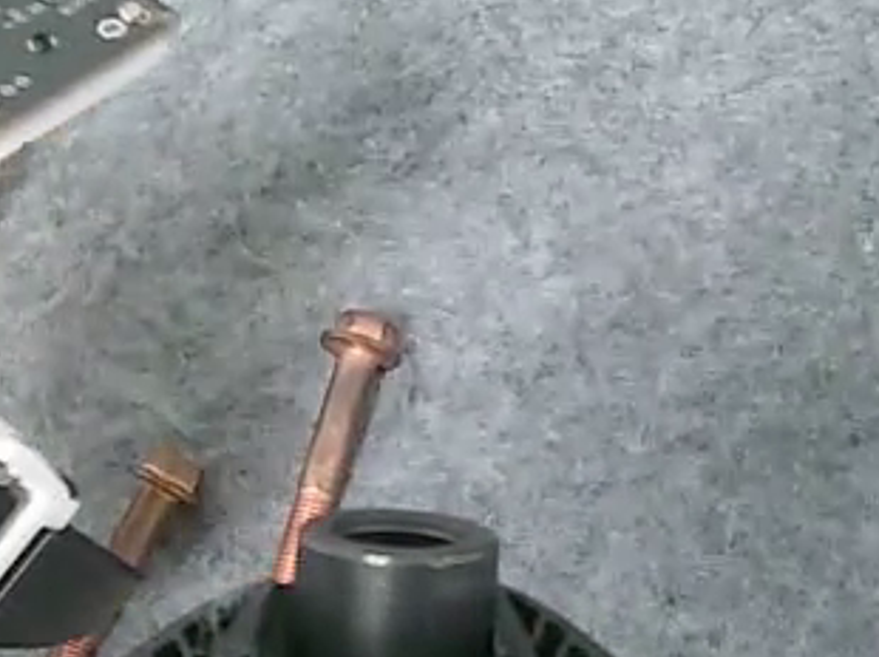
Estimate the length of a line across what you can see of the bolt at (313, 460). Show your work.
Actual span: about 6.0 cm
Edges: (280, 541), (374, 316)
Span in pixels = sqrt((374 - 280)^2 + (541 - 316)^2) = 244 px
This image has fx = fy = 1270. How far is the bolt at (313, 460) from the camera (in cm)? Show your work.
Depth = focal length * actual span / span in pixels = 1270 * 6.0 / 244 = 31.2 cm
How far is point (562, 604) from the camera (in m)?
0.295
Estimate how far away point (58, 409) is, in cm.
33.8
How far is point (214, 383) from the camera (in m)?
0.333
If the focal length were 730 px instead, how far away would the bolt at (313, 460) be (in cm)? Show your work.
Depth = focal length * actual span / span in pixels = 730 * 6.0 / 244 = 18.0 cm
